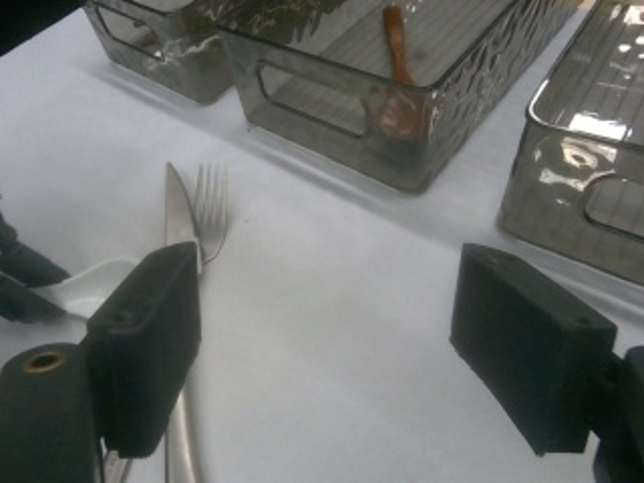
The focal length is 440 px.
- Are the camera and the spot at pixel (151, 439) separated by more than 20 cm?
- No
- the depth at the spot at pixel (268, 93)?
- 28.9 cm
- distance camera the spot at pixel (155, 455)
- 19.6 cm
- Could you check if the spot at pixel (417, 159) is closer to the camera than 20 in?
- Yes
